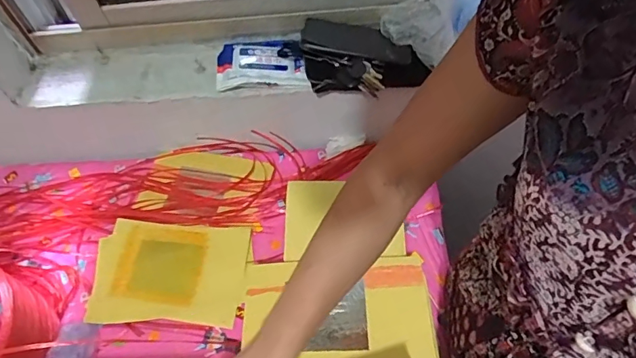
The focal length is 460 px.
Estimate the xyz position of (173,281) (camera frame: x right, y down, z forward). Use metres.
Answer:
(-0.224, 0.158, 0.706)

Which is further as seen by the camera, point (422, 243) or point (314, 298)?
point (422, 243)

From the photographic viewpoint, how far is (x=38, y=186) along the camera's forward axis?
855 millimetres

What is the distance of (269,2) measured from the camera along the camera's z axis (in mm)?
732

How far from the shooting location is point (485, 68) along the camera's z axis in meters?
0.31

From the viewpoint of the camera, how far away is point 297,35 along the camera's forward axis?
752 mm

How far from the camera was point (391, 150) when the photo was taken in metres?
0.39

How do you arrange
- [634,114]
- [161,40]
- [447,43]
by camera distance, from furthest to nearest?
[161,40] → [447,43] → [634,114]

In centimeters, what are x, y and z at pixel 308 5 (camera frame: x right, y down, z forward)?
(-1.6, -26.6, 72.2)

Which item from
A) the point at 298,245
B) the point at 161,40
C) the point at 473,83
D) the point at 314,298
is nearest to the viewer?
the point at 473,83

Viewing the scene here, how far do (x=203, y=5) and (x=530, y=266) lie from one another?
2.057 feet

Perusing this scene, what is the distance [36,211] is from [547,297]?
2.718ft

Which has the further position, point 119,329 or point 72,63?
point 72,63

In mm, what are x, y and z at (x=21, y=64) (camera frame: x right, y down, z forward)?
(-539, -208, 831)

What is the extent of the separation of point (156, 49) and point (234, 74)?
17.9 centimetres

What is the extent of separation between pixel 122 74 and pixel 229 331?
469mm

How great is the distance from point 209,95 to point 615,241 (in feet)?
2.04

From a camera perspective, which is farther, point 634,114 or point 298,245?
point 298,245

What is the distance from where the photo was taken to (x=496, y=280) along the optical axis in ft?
1.28

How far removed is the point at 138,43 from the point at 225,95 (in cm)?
20.0

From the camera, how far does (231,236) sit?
0.73 meters

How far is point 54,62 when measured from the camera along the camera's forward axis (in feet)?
2.77

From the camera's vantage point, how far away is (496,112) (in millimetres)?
357
